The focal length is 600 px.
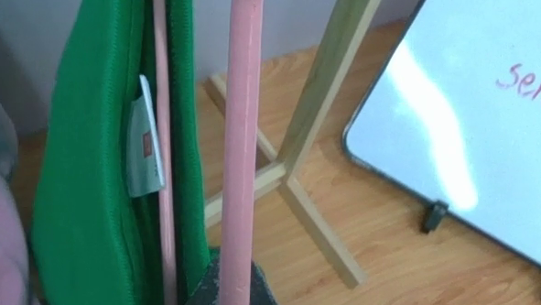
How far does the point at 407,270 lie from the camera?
24.25 inches

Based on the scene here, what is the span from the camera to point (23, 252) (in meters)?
0.392

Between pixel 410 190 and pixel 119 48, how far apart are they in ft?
1.699

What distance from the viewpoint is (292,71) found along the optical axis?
0.707 meters

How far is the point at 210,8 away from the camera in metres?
0.580

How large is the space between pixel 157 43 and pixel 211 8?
0.447 metres

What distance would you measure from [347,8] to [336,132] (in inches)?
11.18

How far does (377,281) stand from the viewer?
1.984 ft

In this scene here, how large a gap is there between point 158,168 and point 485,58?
1.734ft

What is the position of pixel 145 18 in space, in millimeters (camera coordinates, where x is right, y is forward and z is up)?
(-32, 150, 33)

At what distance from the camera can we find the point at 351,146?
630mm

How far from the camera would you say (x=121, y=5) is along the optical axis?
0.145 meters

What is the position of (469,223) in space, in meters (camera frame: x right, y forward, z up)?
(0.204, 0.622, -0.074)

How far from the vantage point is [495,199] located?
2.021 ft

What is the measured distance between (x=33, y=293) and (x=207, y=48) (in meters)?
0.317

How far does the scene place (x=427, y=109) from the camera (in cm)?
61.8

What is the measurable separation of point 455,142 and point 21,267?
431 mm

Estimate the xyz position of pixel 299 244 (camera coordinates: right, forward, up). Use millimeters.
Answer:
(29, 608, -94)
